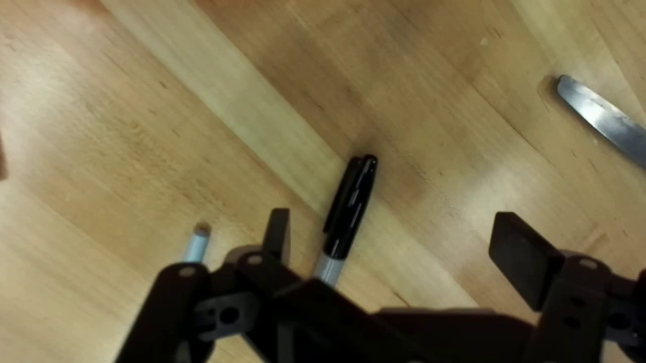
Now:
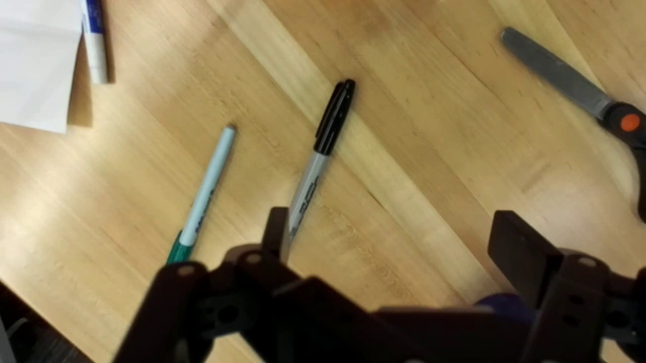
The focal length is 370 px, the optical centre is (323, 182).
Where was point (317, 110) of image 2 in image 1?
[324, 196]
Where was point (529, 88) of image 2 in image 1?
[583, 148]
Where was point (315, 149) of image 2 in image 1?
[325, 251]
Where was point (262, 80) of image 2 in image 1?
[243, 161]
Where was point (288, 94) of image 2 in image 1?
[282, 177]
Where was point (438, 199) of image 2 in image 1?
[479, 289]
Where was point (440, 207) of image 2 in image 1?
[482, 299]
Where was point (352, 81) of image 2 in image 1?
[374, 157]
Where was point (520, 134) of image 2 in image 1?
[573, 203]
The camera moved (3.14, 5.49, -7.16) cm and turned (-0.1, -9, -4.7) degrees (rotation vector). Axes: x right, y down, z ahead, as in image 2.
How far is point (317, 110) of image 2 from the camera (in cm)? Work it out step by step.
Same point in image 1: (324, 196)
Lens distortion: small
Corrected for the turn = (324, 196) rotated by (0.1, 9, 4.7) degrees = (381, 198)
Parallax in y = 198 − 110 = 88 px
Pixels from centre = 198 − 182 = 16 px
Depth = (focal length × move down − pixels from centre × move ahead) / parallax = (370 × 5.49 − 16 × (-7.16)) / 88 = (2031.3 − (-114.56)) / 88 = 2145.86 / 88 = 24.4 cm
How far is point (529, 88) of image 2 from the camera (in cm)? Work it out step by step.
Same point in image 1: (583, 148)
Lens distortion: small
Corrected for the turn = (583, 148) rotated by (0.1, 9, 4.7) degrees = (684, 170)
Parallax in x = 684 − 529 = 155 px
Pixels from centre = 684 − 323 = 361 px
Depth = (focal length × move right − pixels from centre × move ahead) / parallax = (370 × 3.14 − 361 × (-7.16)) / 155 = (1161.8 − (-2584.76)) / 155 = 3746.56 / 155 = 24.2 cm
